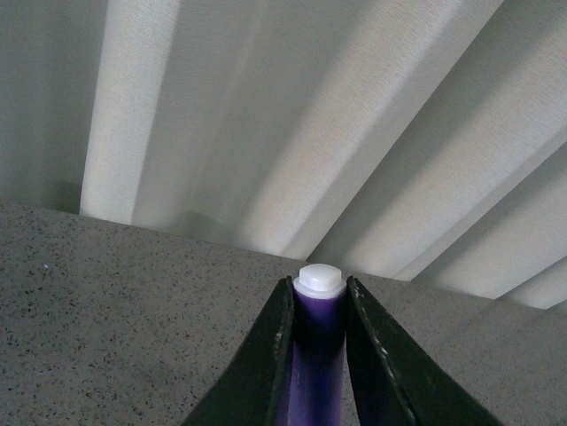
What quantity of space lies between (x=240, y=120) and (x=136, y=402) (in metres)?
0.226

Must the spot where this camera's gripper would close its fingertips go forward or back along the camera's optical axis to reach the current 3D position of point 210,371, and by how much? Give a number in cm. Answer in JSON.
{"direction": "forward", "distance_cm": 15.4}

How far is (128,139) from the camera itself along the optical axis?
10.11 inches

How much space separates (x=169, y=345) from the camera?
0.256 meters

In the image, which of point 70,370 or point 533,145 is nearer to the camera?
point 70,370

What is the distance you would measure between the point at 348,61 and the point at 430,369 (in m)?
0.246

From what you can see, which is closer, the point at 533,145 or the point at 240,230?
the point at 533,145

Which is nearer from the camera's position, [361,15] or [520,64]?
[361,15]

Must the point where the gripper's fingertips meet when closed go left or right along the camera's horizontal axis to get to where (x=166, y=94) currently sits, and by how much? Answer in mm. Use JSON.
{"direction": "left", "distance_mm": 87}

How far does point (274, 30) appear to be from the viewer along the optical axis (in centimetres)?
26.1

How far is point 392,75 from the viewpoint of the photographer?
0.808 ft

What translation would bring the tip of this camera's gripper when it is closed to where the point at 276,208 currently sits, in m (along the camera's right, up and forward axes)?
(-0.015, 0.031, 0.251)

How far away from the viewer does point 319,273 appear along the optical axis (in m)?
0.091

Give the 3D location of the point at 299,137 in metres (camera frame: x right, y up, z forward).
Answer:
(0.014, 0.071, 0.312)

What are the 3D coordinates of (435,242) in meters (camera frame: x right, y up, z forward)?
(0.173, -0.028, 0.400)

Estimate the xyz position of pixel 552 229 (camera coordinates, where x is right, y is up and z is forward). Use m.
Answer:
(0.322, -0.014, 0.419)

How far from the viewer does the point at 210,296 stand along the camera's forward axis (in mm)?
304

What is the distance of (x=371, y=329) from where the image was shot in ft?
0.249

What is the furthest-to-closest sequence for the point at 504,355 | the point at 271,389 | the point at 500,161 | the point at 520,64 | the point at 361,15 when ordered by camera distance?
the point at 504,355 > the point at 500,161 > the point at 520,64 > the point at 361,15 > the point at 271,389

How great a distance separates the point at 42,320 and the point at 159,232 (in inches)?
4.74

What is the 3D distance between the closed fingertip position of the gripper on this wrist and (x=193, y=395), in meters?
0.183

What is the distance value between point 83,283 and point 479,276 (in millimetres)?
481

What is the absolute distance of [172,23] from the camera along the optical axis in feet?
0.663

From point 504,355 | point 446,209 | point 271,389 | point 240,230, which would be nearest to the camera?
point 271,389

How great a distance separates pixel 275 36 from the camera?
26.5 cm

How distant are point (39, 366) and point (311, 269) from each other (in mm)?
210

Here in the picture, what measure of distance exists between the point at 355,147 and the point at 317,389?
222 millimetres
